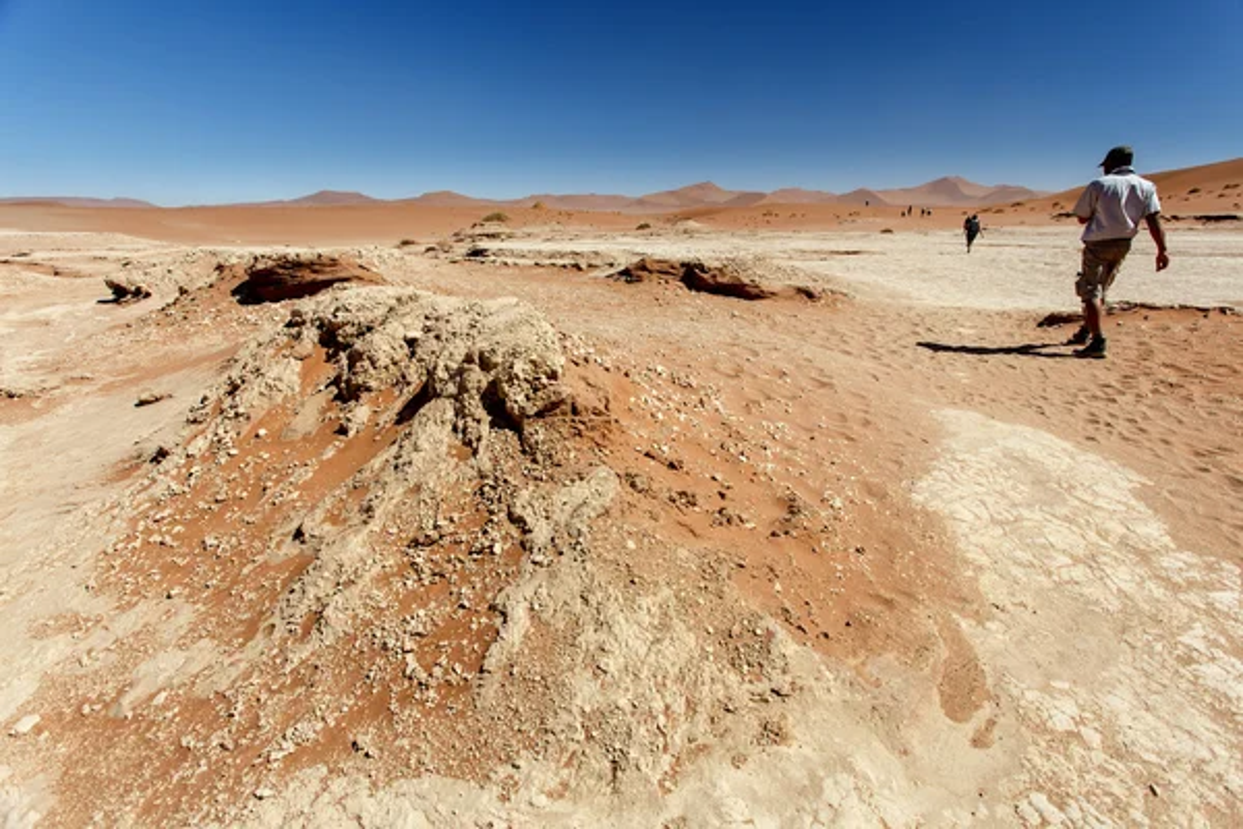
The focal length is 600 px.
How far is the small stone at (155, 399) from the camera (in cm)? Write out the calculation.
Edge pixels: (134, 404), (170, 394)
Physical size ≈ 36.4 cm
Size in pixels = sqrt((170 - 134)^2 + (404 - 394)^2) = 37 px
Depth = focal length * physical size / size in pixels = 600 * 36.4 / 37 = 590.3 cm
